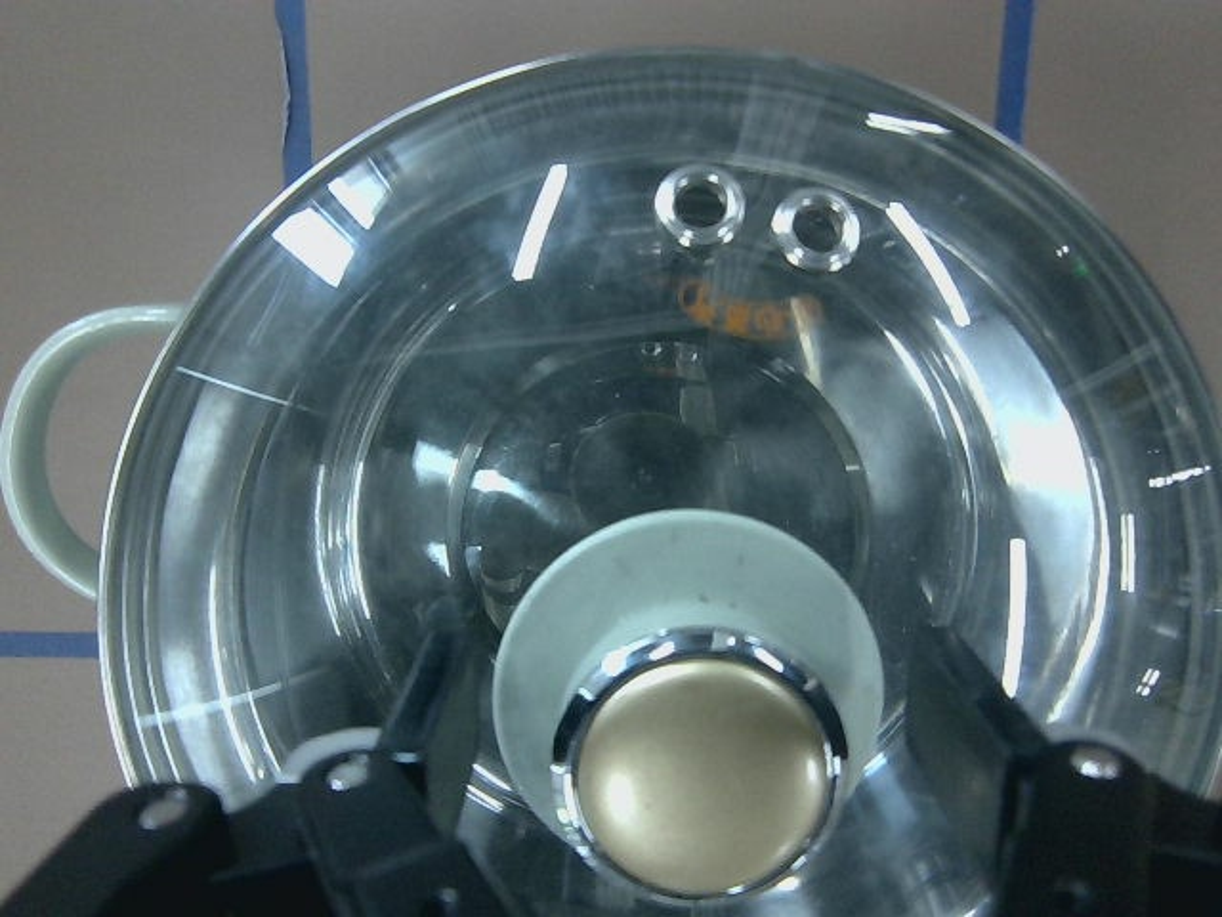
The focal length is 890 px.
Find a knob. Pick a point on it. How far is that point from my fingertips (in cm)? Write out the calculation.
Where the fingertips would meet: at (690, 672), depth ≈ 15.9 cm
Knob: at (697, 774), depth ≈ 13.0 cm
Ahead = object depth - fingertip depth = 13.0 - 15.9 = -2.9 cm
Right of the fingertips ≈ -0.1 cm
Down from the fingertips ≈ 0.8 cm
Straight-line distance = √(ahead² + right² + down²) = √((-2.9)² + (-0.1)² + 0.8²) = 3.0 cm
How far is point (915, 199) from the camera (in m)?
0.18
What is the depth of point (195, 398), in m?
0.18
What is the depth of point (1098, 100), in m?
0.30
